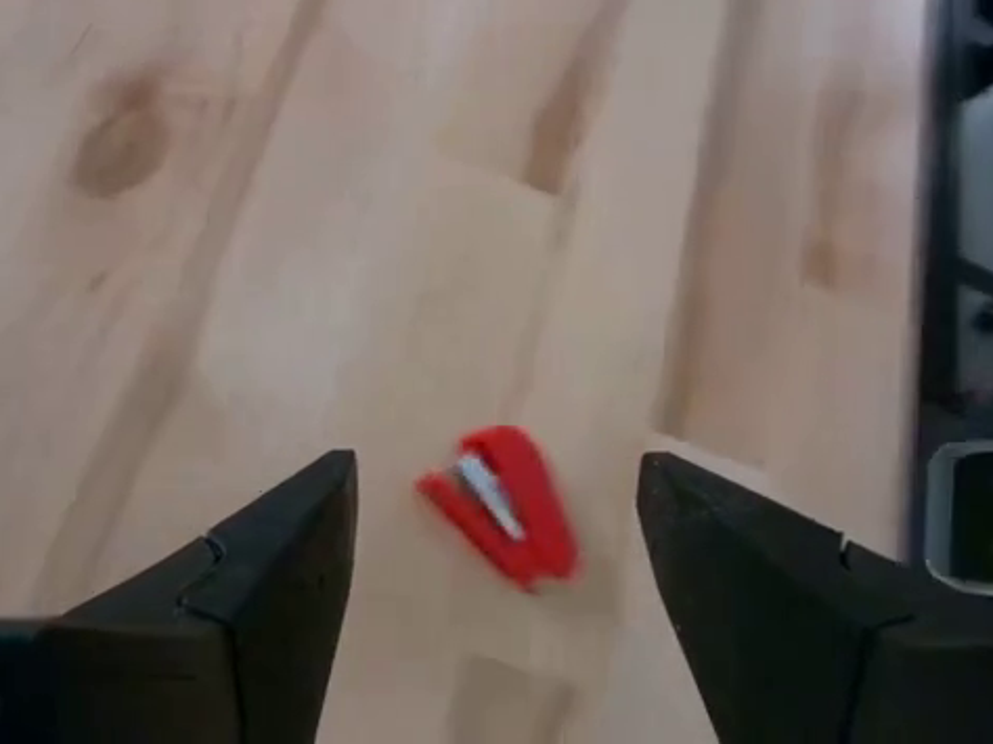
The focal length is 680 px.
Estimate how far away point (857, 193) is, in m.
0.25
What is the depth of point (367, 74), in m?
0.19
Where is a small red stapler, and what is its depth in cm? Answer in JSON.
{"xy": [497, 504], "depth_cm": 16.3}
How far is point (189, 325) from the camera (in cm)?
15.9
